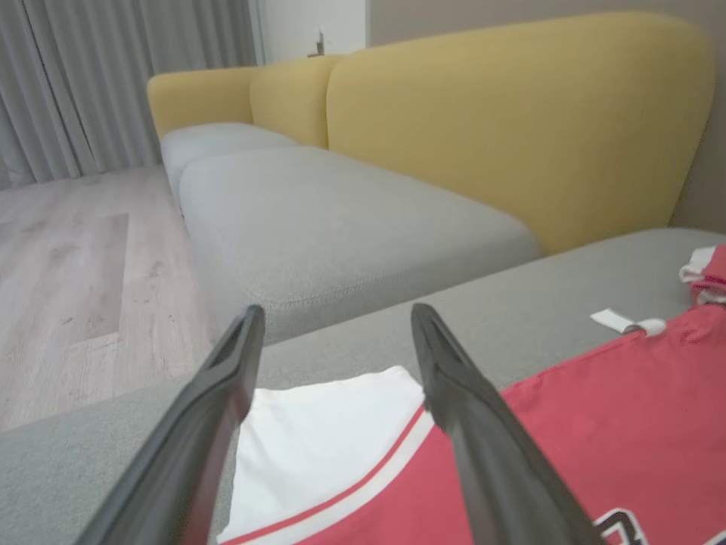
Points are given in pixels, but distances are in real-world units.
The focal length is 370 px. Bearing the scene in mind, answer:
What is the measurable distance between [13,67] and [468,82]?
10.653ft

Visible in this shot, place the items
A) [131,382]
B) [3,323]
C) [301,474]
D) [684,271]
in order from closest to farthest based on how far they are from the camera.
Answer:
[301,474] → [684,271] → [131,382] → [3,323]

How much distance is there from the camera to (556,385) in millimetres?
273

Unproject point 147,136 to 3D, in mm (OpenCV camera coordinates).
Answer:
(-1790, -1130, 2954)

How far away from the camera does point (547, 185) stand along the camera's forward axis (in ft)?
2.336

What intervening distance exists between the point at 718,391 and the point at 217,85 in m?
2.685

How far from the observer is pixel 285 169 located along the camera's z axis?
3.322 feet

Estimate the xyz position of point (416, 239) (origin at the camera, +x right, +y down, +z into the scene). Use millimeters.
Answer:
(85, -53, 613)

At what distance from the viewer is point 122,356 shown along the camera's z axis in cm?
88.6

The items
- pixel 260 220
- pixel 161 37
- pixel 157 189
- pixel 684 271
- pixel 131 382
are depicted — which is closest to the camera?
pixel 684 271

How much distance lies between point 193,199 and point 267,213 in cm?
37.3

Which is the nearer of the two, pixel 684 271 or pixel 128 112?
pixel 684 271

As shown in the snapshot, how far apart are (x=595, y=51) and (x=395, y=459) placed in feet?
2.300

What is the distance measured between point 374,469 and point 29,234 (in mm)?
2237

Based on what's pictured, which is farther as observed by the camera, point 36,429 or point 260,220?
point 260,220

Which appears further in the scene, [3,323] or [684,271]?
[3,323]

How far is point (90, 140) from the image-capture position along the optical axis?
9.036 feet

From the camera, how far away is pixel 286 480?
215 mm

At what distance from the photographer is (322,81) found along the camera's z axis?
4.839 feet

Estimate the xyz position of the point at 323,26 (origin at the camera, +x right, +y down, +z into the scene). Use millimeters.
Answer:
(-213, -1304, 1970)

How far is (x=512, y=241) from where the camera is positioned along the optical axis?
2.178 feet

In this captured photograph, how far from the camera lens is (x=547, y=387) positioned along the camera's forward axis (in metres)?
0.271

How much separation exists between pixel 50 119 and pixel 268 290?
3241 millimetres
